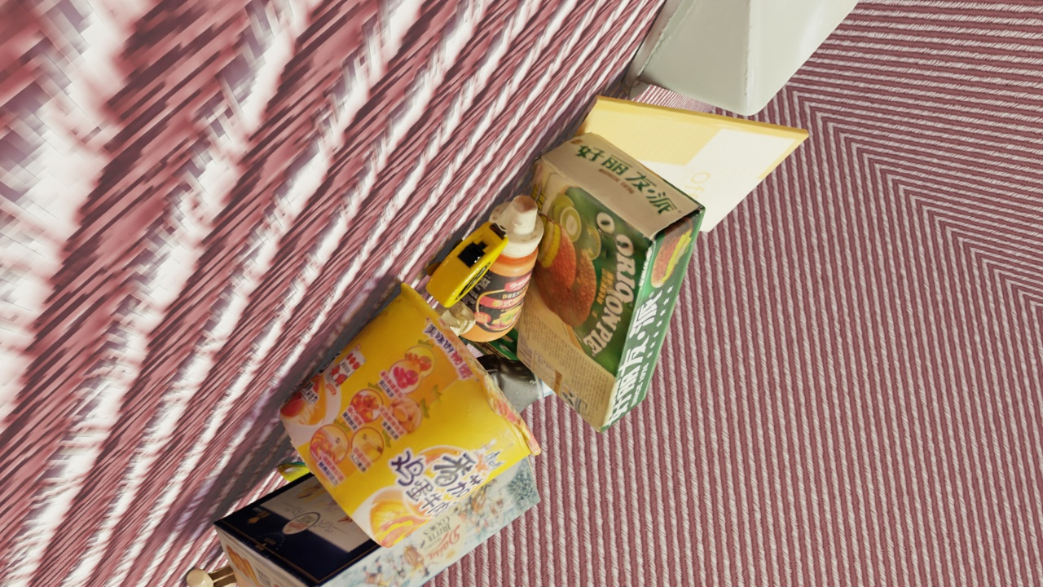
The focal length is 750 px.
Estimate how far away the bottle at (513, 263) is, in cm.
57.6
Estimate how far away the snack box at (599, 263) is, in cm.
60.2
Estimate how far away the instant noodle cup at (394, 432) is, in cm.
46.4
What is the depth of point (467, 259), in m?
0.501
